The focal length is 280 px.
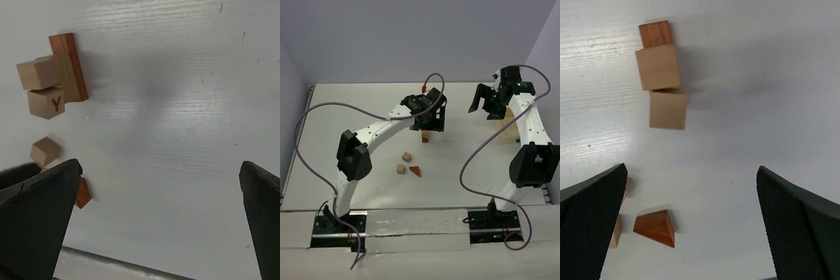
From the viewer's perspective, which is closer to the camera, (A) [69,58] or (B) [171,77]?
(B) [171,77]

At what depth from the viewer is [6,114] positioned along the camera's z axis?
500 millimetres

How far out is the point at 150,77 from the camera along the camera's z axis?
1.125ft

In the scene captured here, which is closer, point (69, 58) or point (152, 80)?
point (152, 80)

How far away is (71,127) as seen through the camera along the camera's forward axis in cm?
44.1

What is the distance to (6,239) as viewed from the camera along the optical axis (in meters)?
0.090

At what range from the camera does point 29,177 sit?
0.263 metres

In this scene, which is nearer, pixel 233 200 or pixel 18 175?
pixel 18 175

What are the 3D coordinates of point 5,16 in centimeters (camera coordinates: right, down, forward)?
(-19.0, -17.4, 41.1)

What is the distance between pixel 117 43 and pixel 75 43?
0.064 meters

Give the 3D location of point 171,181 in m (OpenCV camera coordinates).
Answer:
(0.044, 0.058, 0.395)

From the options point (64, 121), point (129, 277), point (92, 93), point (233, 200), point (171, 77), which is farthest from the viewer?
point (129, 277)

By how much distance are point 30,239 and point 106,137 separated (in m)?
0.315

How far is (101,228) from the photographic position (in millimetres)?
513

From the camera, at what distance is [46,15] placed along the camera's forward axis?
37.6 cm

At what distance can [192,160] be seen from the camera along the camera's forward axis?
0.364 meters

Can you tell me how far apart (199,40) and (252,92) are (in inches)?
3.13

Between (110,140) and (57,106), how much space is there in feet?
0.305

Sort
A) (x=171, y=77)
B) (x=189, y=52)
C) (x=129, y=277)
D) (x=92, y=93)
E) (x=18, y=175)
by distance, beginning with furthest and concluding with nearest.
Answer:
(x=129, y=277) → (x=92, y=93) → (x=171, y=77) → (x=189, y=52) → (x=18, y=175)

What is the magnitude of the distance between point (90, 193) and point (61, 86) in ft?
0.669

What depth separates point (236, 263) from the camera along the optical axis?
0.402 m

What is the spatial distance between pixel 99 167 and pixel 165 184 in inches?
4.40

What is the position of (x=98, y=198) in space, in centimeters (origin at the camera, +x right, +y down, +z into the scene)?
(-6.9, 9.8, 48.3)
